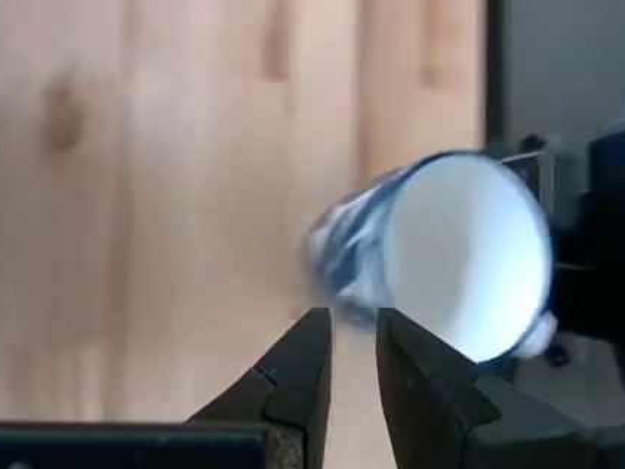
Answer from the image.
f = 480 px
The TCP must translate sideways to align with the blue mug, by 3.3 cm to the right.
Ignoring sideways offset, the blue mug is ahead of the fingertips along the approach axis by 7.6 cm.
